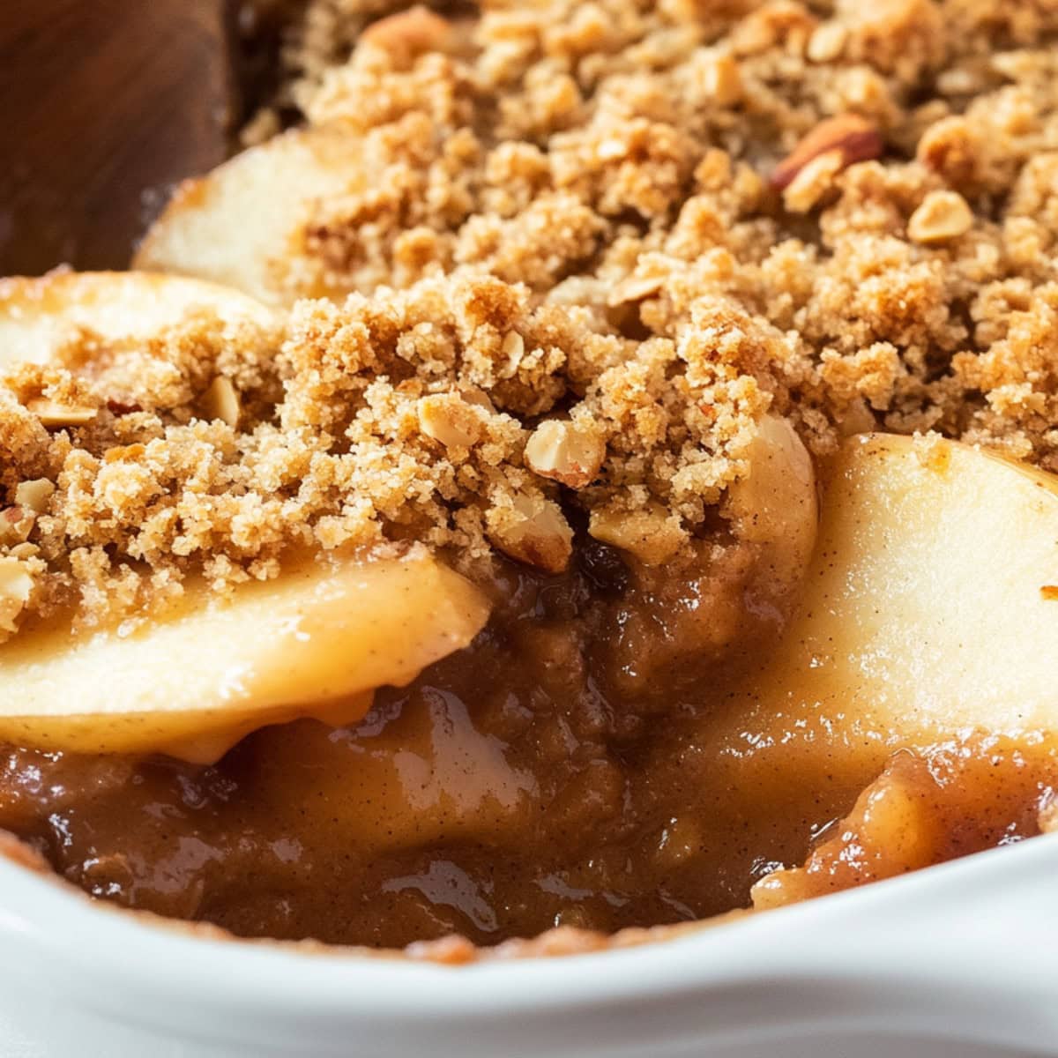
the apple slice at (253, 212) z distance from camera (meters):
0.343
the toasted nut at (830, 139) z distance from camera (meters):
0.340
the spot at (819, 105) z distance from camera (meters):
0.355
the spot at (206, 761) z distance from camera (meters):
0.277
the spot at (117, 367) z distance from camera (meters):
0.307
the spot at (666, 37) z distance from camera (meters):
0.366
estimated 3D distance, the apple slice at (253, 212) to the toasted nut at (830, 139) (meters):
0.096
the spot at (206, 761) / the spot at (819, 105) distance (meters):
0.160
